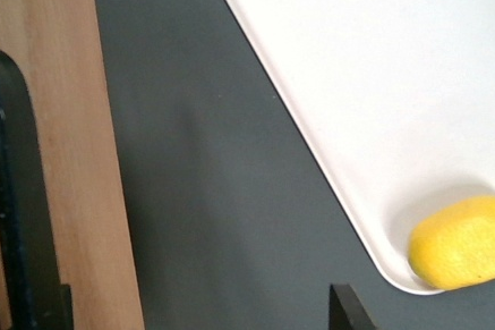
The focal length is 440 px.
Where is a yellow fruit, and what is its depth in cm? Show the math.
Position in the image: (471, 243)
Endpoints: (458, 201), (484, 280)
Size in the image = √((484 - 458)² + (280 - 201)²) = 83 px
Actual size ≈ 5.3 cm
Depth = focal length × actual size / size in the image = 440 × 5.3 / 83 = 28.1 cm
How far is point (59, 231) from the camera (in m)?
0.177
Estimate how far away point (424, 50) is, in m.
0.326
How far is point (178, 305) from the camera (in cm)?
40.8
